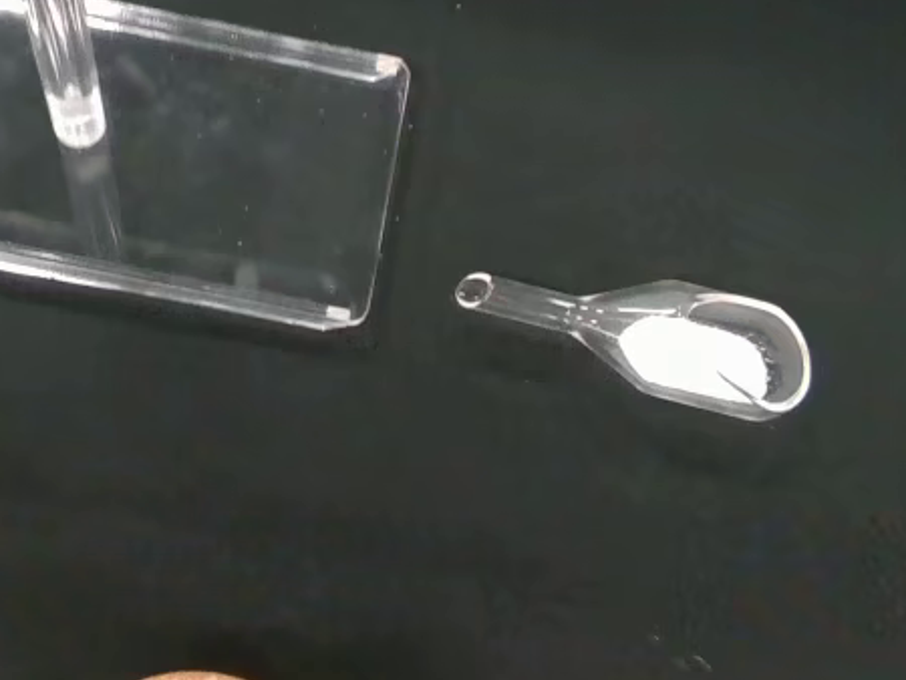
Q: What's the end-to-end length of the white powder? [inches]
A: 2 in
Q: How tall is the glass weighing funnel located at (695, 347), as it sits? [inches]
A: 1 in
